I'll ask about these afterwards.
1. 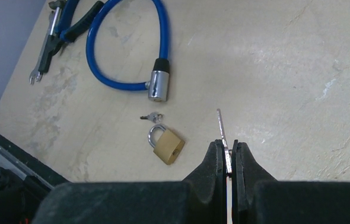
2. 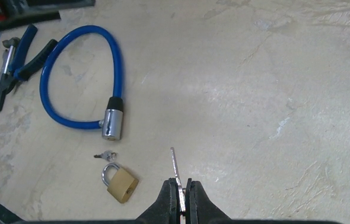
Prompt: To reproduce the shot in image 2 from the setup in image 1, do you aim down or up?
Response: up

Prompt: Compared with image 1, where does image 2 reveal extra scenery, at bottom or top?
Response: top

